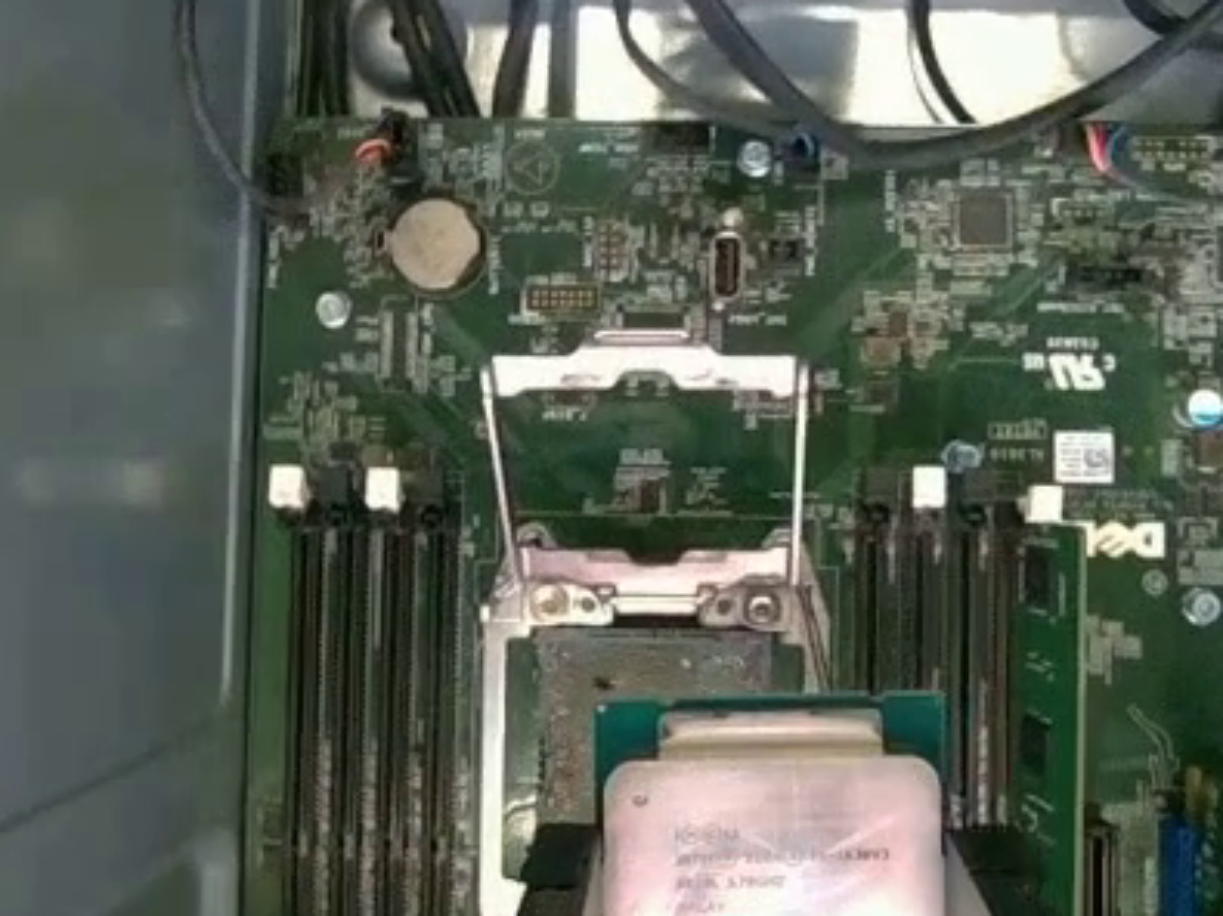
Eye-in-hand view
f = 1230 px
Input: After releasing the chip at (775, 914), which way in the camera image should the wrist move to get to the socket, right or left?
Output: left
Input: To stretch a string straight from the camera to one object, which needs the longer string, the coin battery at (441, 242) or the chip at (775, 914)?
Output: the coin battery
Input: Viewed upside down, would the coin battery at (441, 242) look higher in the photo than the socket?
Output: no
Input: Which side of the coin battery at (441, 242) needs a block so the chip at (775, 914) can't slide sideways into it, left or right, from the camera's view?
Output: right
